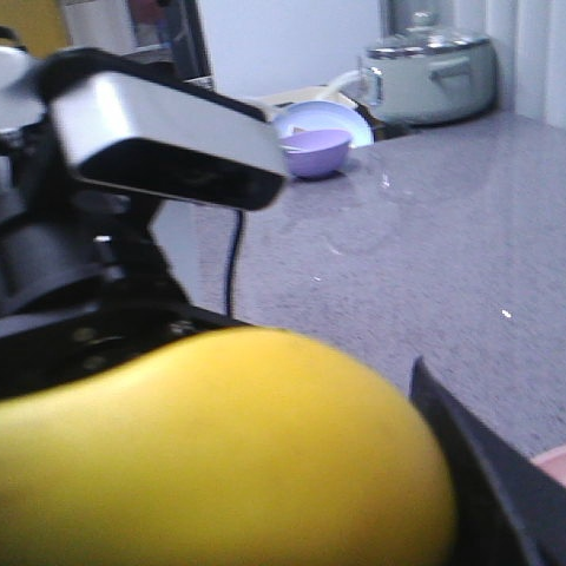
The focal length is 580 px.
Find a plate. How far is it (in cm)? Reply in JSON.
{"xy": [313, 114], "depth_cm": 119.6}
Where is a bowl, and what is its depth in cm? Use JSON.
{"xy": [316, 152], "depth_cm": 89.8}
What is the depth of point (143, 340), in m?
0.187
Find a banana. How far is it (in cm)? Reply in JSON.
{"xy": [237, 447], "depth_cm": 6.8}
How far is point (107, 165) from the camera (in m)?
0.154
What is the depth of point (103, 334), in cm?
17.8
